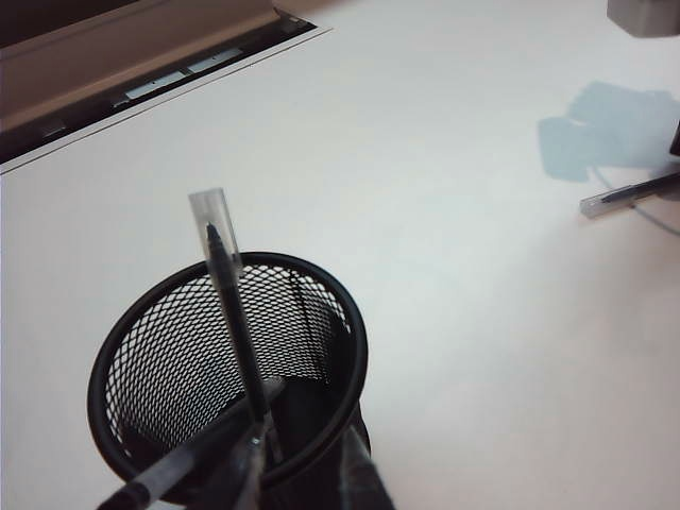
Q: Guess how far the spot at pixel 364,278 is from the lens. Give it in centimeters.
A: 30.1 cm
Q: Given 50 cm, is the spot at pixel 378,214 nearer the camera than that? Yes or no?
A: yes
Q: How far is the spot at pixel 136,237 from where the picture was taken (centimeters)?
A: 34.6 cm
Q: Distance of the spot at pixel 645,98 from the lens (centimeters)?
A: 40.4 cm
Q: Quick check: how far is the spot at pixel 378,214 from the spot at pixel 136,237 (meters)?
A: 0.174 m
